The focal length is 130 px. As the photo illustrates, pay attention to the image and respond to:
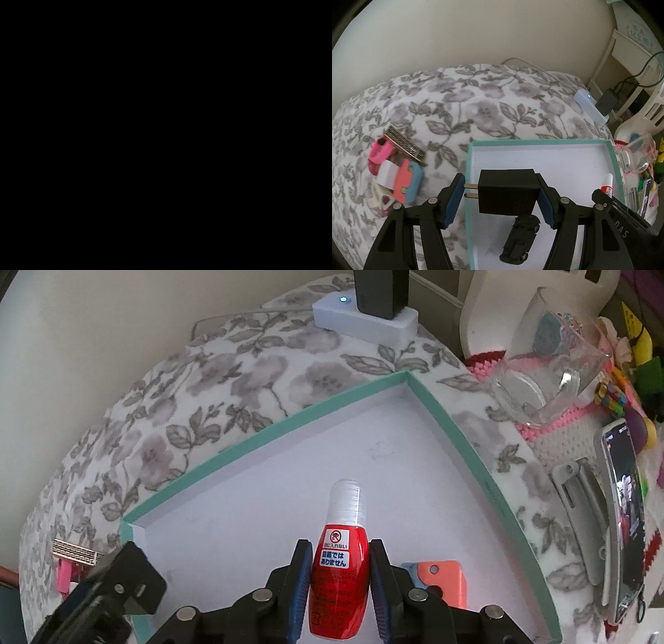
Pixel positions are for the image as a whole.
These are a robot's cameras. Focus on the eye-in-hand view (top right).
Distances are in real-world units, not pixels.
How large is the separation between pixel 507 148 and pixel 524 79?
22.1 cm

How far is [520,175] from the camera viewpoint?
10.7 cm

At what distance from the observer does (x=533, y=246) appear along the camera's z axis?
13.5cm

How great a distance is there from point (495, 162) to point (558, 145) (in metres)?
0.113

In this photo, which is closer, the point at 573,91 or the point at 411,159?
the point at 411,159

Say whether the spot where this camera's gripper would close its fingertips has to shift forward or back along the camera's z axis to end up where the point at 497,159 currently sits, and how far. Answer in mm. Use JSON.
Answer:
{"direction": "forward", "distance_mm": 67}

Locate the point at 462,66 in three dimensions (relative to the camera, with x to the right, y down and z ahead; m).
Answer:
(-0.107, -0.232, 0.328)

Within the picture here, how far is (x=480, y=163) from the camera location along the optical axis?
19.3 cm

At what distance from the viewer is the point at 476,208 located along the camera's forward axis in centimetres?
16.1

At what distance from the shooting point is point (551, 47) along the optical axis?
1.009 ft

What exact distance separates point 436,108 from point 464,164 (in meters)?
0.140

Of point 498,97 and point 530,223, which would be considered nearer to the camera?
point 530,223

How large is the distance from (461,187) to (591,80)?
595 mm

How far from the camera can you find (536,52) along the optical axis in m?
0.329

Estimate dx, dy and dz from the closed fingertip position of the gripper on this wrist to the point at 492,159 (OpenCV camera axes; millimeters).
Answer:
(-7, -10, 67)

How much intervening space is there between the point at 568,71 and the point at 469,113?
1.372 feet

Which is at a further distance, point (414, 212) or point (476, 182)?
point (476, 182)

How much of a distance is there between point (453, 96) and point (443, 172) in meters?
0.167

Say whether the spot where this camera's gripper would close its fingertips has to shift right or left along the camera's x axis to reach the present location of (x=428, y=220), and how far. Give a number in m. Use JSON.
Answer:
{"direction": "left", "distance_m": 0.037}

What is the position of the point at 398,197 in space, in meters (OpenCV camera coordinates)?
(-0.151, 0.084, 0.137)

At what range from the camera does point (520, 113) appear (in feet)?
0.813

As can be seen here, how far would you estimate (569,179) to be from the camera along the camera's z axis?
0.614ft

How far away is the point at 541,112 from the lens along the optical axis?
25.6 centimetres

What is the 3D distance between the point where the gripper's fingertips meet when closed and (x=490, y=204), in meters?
0.037

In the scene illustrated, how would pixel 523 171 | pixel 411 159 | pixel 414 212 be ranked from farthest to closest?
pixel 411 159 → pixel 523 171 → pixel 414 212

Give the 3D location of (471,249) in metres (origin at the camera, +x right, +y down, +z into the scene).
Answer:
(-0.032, 0.131, 0.113)

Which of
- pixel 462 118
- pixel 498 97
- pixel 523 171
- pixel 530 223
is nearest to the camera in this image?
pixel 523 171
